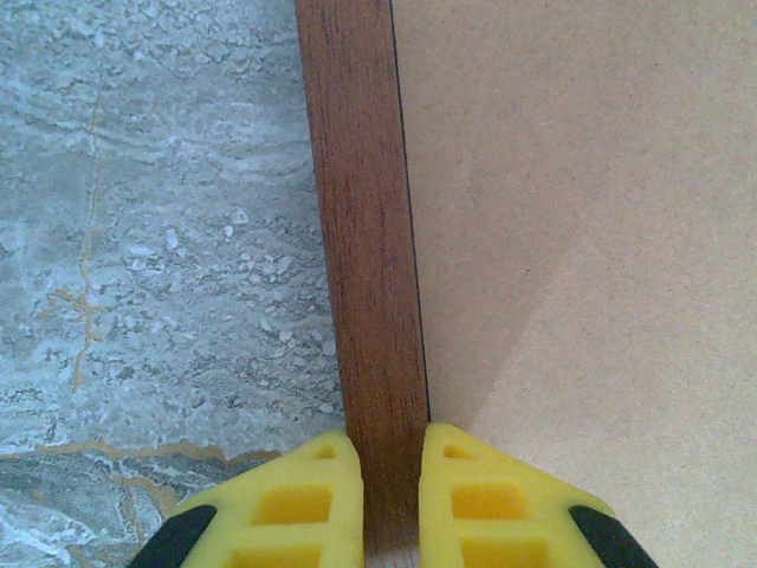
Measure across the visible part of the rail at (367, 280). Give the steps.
True size ≈ 1.6 cm
Endpoints: (329, 285), (417, 275)
Size in the image = √((417 − 329)² + (285 − 275)²) = 89 px
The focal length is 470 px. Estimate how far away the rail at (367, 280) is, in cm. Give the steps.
Distance from the camera = focal length × true size / size in the image = 470 × 1.6 / 89 = 8.4 cm
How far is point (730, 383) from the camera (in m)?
0.109
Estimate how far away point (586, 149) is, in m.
0.097
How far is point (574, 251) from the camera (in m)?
0.100
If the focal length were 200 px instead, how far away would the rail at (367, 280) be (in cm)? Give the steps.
Distance from the camera = focal length × true size / size in the image = 200 × 1.6 / 89 = 3.6 cm
